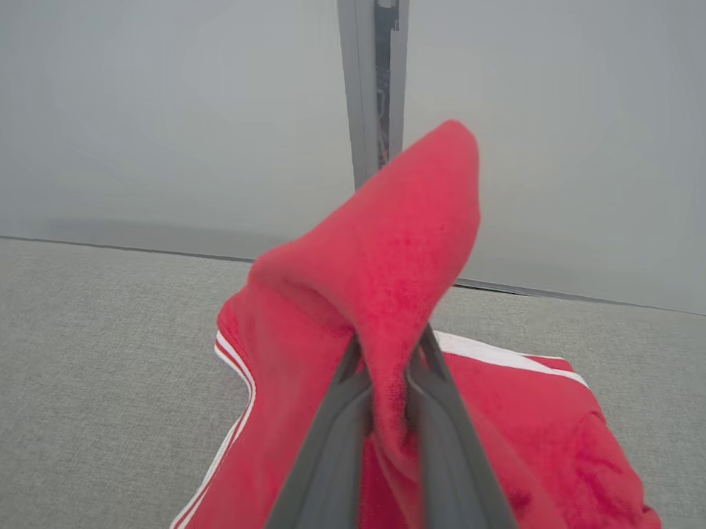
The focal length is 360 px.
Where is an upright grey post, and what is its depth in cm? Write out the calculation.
Position in the image: (367, 73)
Edge pixels: (346, 94), (404, 94)
Apparent span = 404 − 346 = 58 px
True span ≈ 7.0 cm
Depth = focal length × true span / apparent span = 360 × 7.0 / 58 = 43.4 cm
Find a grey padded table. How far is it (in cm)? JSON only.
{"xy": [63, 367], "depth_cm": 25.7}
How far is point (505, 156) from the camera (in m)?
0.475
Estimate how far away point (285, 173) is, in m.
0.544
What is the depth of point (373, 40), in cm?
39.0
